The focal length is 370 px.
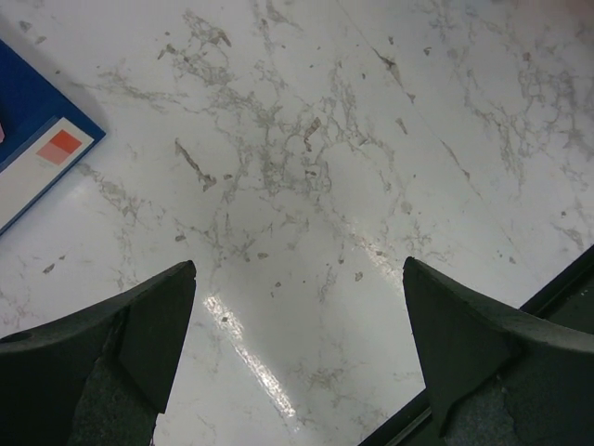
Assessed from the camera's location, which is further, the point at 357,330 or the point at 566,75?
the point at 566,75

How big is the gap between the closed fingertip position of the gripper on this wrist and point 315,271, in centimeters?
23.6

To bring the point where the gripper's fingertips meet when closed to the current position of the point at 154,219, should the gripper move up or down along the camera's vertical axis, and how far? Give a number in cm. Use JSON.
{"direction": "up", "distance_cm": 2.3}

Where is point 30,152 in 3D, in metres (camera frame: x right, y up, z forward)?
(-0.228, 0.060, 0.300)

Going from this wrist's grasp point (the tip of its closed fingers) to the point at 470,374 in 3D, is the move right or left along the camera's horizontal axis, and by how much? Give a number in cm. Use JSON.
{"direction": "right", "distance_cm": 4.4}

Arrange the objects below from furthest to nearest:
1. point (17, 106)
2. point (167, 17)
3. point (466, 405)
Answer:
point (167, 17) → point (17, 106) → point (466, 405)

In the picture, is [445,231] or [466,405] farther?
[445,231]

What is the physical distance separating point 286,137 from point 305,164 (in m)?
0.04

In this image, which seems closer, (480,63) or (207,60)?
(207,60)

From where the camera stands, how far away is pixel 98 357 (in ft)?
0.26

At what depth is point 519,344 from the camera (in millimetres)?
70

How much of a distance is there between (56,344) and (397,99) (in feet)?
1.35

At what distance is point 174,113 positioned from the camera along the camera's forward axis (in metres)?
0.38

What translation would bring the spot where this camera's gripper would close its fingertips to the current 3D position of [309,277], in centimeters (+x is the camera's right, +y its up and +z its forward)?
(0.9, -3.7, 23.2)

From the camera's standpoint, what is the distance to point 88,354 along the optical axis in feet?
0.25

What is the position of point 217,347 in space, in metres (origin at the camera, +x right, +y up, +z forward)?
(-0.085, -0.123, 0.364)

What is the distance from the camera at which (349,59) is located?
16.11 inches

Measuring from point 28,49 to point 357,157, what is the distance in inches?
14.14

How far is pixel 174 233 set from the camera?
0.37 metres

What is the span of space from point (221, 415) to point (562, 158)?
1.582 feet

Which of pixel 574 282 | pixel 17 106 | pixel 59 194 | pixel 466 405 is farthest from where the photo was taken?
pixel 574 282

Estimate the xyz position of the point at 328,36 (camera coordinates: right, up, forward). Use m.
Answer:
(0.029, 0.212, 0.409)

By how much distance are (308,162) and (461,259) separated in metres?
0.20

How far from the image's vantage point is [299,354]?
373 millimetres

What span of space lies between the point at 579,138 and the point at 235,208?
1.378ft

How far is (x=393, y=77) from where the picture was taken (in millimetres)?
414

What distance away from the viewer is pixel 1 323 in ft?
1.12
